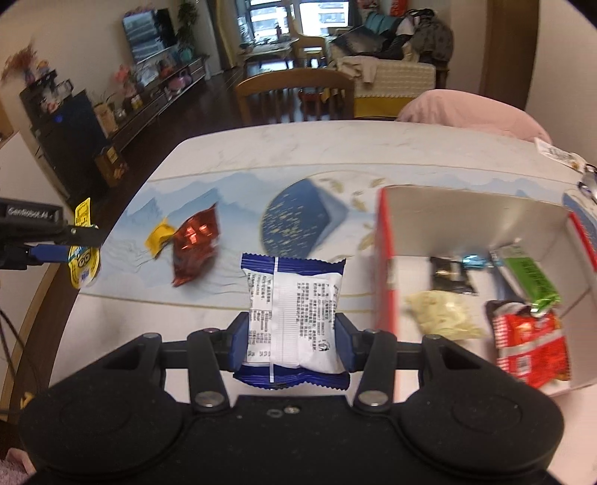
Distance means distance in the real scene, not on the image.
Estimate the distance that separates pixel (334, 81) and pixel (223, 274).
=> About 0.836 metres, straight-line.
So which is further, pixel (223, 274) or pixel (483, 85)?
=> Pixel (483, 85) is deeper.
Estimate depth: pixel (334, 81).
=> 0.842 metres, roughly.
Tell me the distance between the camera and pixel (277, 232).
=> Pixel (277, 232) sits about 0.395 metres away.
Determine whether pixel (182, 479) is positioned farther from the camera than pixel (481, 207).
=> No
